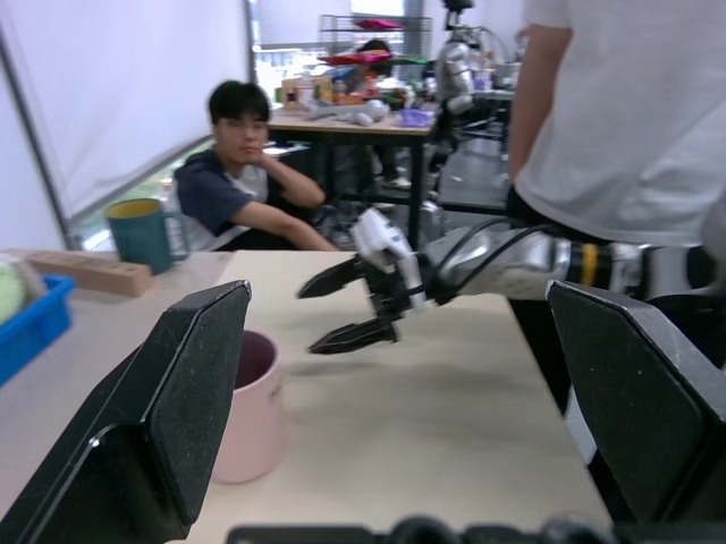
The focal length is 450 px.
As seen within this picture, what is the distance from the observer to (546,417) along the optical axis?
0.402 meters

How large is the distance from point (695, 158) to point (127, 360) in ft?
2.318

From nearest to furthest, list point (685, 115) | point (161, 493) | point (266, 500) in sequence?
point (161, 493) < point (266, 500) < point (685, 115)

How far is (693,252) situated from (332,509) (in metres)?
0.341

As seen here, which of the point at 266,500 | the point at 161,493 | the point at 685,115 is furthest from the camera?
the point at 685,115

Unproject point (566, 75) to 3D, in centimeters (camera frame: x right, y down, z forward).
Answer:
(29.8, -28.8, 65.1)

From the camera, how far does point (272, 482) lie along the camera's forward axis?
0.346 metres

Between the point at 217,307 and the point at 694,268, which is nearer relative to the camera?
the point at 217,307

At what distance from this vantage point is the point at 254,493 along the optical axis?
338mm

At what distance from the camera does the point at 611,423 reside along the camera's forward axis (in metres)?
0.080

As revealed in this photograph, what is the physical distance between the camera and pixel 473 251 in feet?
1.326

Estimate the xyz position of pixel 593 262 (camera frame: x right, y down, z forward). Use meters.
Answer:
(0.202, -0.008, 0.391)

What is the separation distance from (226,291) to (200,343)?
0.058ft

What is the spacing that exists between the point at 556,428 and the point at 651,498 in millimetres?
359

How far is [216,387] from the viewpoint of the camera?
83mm

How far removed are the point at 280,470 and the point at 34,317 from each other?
1.078 feet

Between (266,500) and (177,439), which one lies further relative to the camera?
(266,500)

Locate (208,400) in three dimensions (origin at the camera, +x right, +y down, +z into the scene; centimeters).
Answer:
(-2.7, 2.3, 7.9)

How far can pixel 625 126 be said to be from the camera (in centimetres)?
60.2

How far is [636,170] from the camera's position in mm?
614

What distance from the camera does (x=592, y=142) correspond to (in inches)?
25.22

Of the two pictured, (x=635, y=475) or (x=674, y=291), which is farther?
(x=674, y=291)

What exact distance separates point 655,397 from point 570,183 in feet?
2.273
